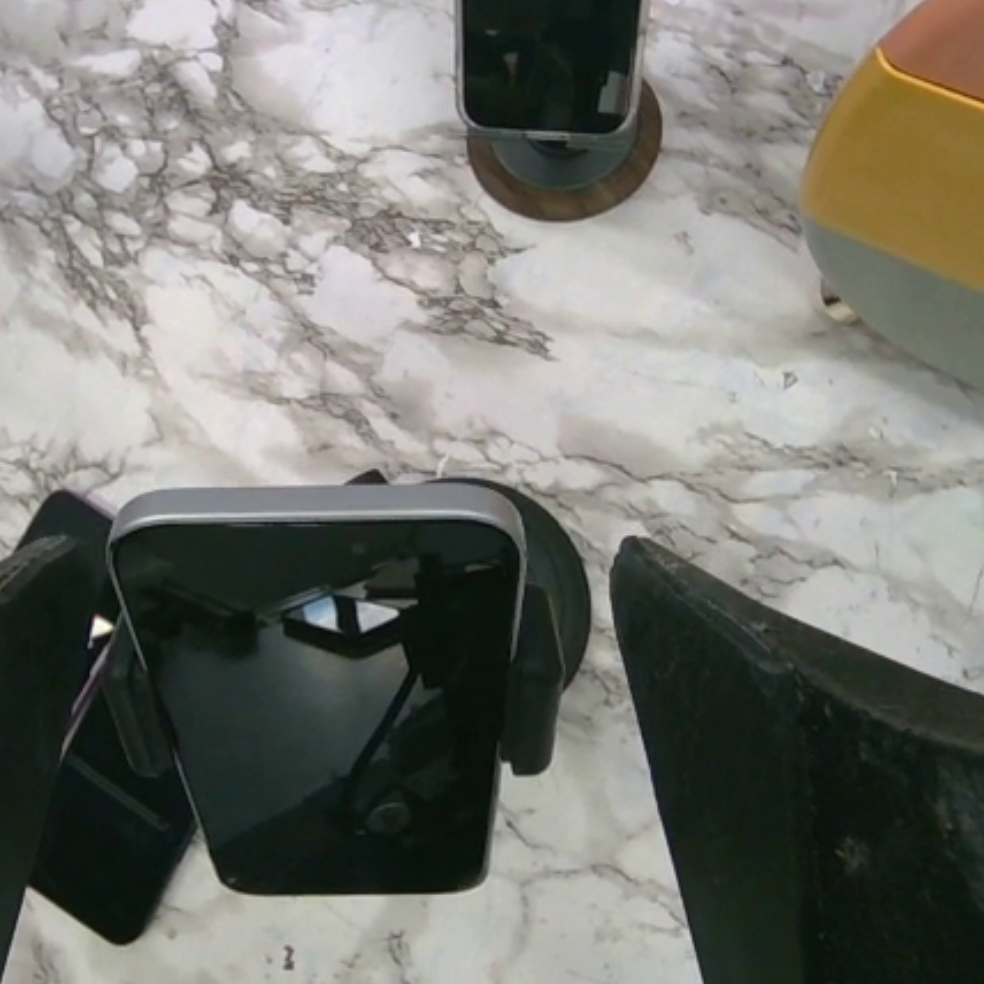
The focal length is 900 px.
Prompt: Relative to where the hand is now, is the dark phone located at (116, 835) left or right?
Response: Left

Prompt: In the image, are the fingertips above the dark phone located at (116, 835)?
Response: Yes

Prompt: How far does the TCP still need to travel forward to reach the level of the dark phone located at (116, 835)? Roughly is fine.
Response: 4 centimetres

